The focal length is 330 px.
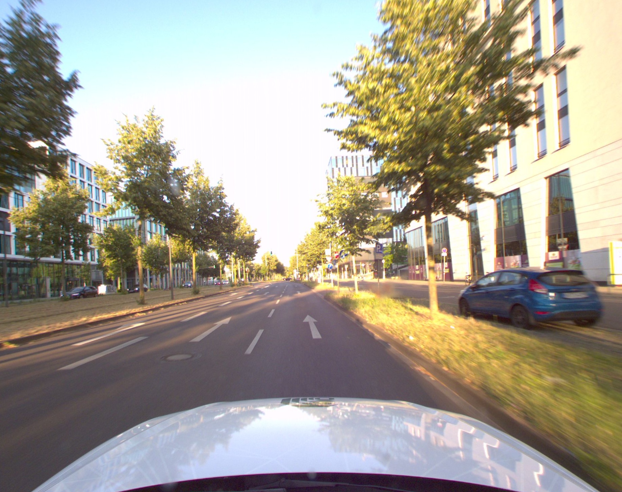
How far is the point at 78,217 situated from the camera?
86.1ft

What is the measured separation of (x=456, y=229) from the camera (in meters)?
33.4

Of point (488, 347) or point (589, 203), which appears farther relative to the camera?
point (589, 203)

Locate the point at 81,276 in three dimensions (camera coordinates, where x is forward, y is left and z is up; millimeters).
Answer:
(46439, 33441, -4353)

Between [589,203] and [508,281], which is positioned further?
[589,203]

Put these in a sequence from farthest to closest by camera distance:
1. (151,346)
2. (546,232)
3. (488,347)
(546,232) > (151,346) > (488,347)

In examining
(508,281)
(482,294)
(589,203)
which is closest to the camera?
(508,281)

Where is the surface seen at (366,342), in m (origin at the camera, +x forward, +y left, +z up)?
(7.34, -1.24, -2.17)

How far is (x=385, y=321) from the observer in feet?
29.4

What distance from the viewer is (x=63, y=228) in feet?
87.0

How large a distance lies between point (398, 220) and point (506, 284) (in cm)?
329

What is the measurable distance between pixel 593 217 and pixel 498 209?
28.7 feet

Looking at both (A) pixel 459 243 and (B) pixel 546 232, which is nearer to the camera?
(B) pixel 546 232

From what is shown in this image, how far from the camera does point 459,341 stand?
5.99 metres

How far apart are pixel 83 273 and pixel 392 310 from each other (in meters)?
50.8

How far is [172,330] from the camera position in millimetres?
9561

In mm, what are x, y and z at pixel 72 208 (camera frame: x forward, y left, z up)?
(26140, 19208, 2927)

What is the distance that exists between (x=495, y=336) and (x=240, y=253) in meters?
41.9

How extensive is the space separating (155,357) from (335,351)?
3521 millimetres

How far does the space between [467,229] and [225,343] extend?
97.0 ft

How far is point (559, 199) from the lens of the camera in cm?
2113

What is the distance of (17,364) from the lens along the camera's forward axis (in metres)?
5.95

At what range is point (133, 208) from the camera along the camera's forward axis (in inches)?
743
